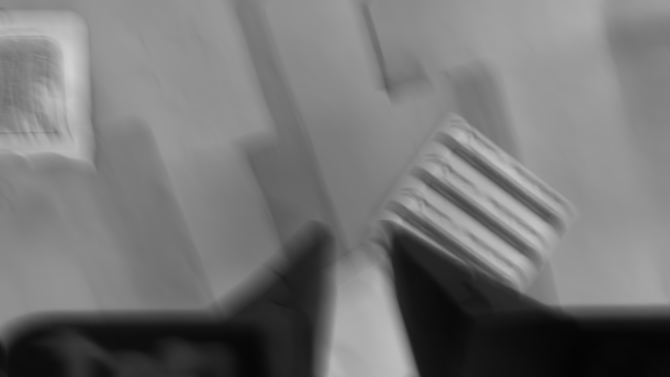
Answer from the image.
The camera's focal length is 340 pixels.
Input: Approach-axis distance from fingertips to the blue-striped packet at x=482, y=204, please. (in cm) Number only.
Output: 2.6
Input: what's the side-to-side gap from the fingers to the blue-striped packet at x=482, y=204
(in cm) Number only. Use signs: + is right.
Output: 4.8
